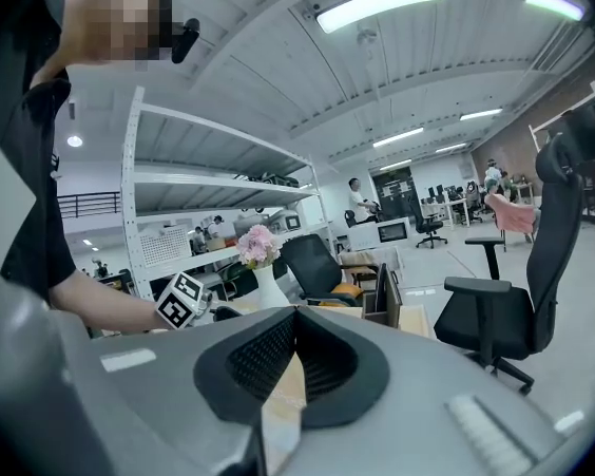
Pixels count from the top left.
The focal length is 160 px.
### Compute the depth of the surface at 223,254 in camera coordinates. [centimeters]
82.6 cm.

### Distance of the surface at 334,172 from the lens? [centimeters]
466.3 cm.

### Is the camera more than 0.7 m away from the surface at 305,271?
Yes.

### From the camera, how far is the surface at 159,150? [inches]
34.9 in.

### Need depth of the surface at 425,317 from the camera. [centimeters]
32.2 cm.

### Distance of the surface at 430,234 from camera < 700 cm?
Yes.

